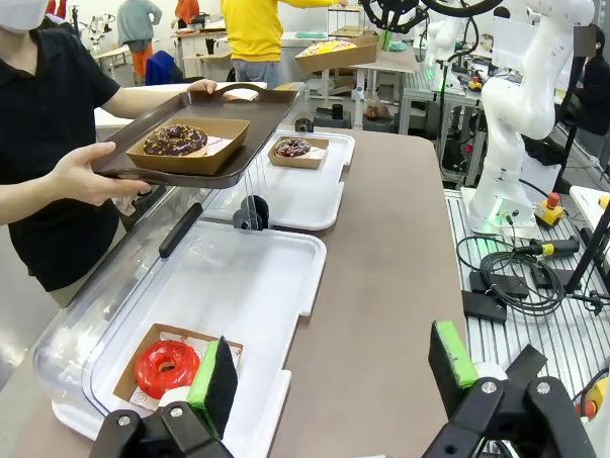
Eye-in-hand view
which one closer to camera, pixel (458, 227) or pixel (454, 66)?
pixel (458, 227)
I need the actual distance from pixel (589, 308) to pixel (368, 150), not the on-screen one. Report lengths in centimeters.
around 74.9 centimeters
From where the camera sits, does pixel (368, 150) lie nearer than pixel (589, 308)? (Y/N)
N
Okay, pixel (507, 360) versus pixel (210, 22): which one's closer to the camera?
pixel (507, 360)
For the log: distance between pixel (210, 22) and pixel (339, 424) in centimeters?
around 495.1 centimeters
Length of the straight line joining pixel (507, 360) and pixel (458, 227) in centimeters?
around 43.5 centimeters
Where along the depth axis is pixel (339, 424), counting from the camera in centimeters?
around 41.0 centimeters
